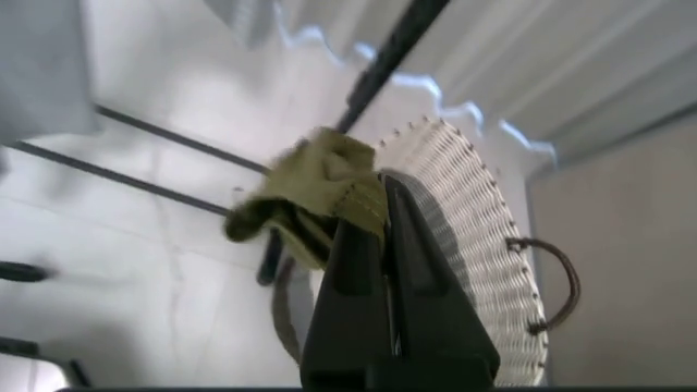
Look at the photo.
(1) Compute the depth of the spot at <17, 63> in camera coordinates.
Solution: 434 mm
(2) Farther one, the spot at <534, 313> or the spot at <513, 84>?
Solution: the spot at <513, 84>
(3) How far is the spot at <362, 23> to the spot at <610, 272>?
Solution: 1002 mm
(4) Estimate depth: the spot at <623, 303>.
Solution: 915 mm
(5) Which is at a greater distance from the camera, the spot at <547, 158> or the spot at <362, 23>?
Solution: the spot at <547, 158>
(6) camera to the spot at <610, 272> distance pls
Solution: 967 mm
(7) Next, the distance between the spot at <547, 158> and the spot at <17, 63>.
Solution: 1575 mm
